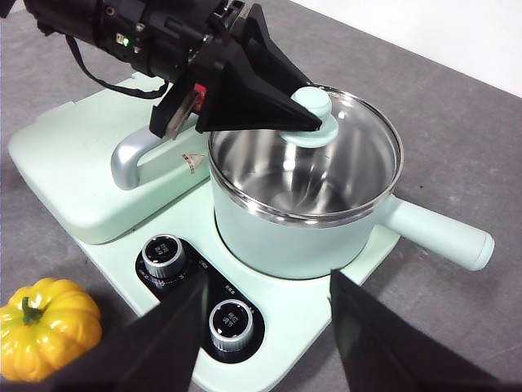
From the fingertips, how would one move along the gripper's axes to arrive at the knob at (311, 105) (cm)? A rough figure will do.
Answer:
Looks like 3 centimetres to the right, 4 centimetres up and 17 centimetres forward.
